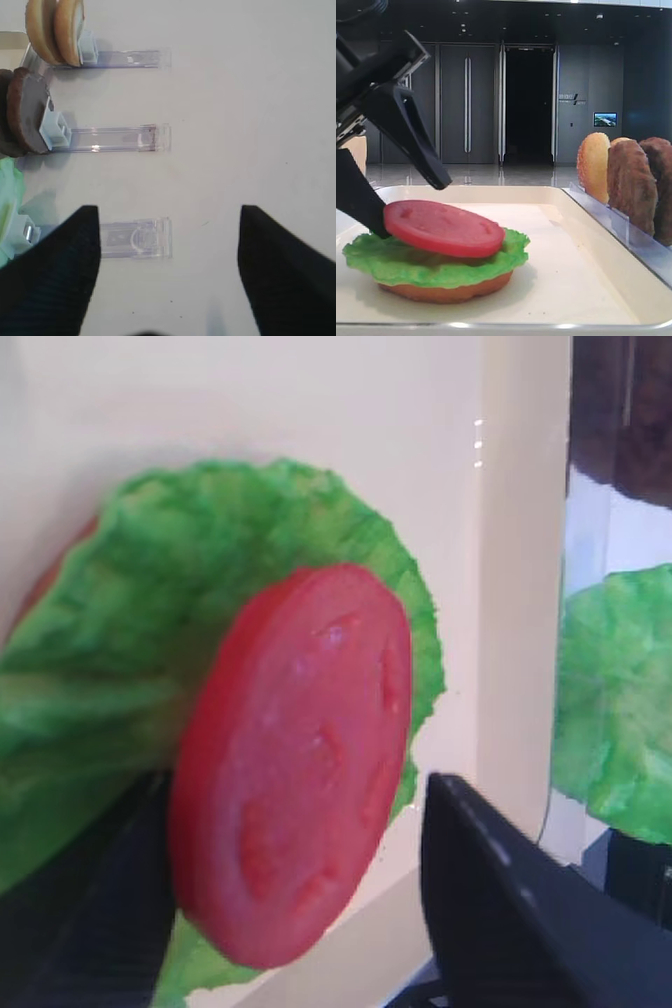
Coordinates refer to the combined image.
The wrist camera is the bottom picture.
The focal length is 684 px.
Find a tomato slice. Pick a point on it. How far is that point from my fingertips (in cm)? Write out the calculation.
Where the fingertips would meet: pixel (304, 800), depth: about 12.1 cm
Tomato slice: pixel (297, 772), depth: about 11.9 cm
Forward = object depth - fingertip depth = 11.9 - 12.1 = -0.2 cm
Right of the fingertips: about -0.1 cm
Down from the fingertips: about -0.5 cm
Distance = sqrt(forward^2 + right^2 + down^2) = sqrt((-0.2)^2 + (-0.1)^2 + (-0.5)^2) = 0.5 cm
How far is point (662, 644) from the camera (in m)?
0.27
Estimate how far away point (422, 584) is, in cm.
16.9
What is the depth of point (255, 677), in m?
0.11
